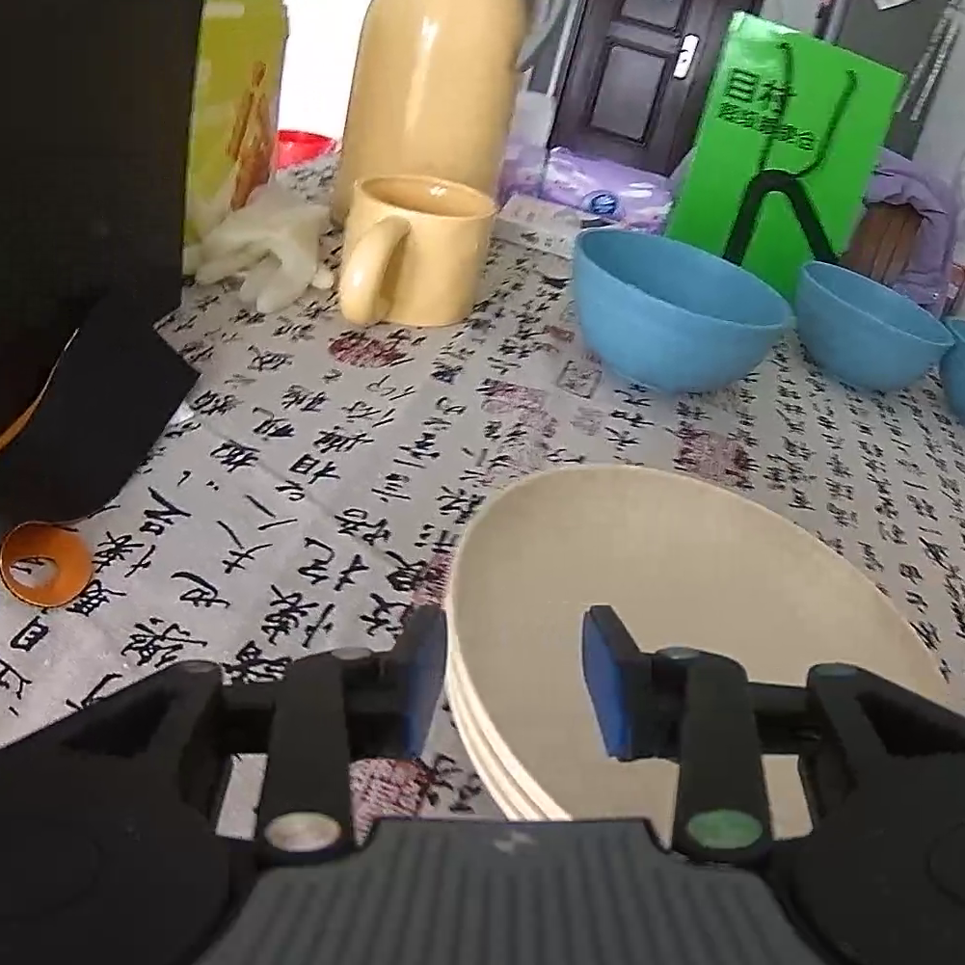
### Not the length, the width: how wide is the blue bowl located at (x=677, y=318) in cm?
13 centimetres

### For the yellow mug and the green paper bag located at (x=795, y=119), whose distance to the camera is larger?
the green paper bag

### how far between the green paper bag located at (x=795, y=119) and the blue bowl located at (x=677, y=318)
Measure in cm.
36 centimetres

